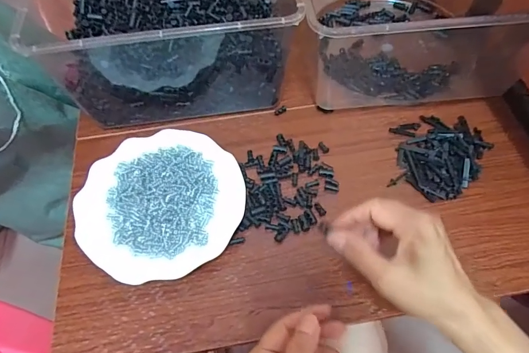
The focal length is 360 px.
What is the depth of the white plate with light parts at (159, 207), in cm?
41.4
